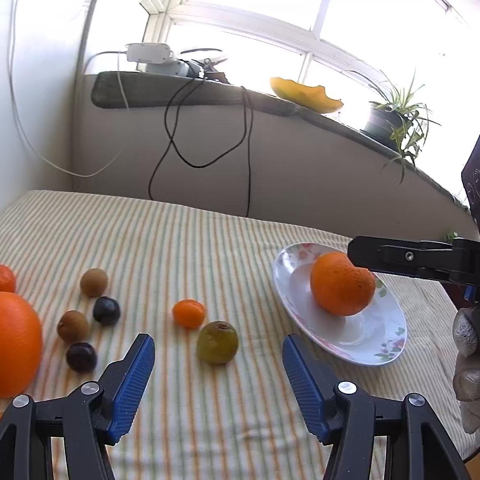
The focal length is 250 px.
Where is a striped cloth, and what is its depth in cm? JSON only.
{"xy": [218, 451], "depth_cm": 13.8}
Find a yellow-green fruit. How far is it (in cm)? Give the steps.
Position in the image: (218, 341)
Edge pixels: (197, 342), (238, 342)
Span in the image = 238 − 197 = 41 px
Actual span ≈ 3.1 cm
Depth = focal length × actual span ÷ span in the image = 250 × 3.1 ÷ 41 = 18.9 cm
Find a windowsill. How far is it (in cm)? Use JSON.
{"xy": [144, 89], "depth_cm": 37.9}
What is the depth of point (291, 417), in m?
0.17
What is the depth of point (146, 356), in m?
0.11
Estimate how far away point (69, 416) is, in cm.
5.8
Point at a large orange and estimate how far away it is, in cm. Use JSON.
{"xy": [343, 287], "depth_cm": 22.6}
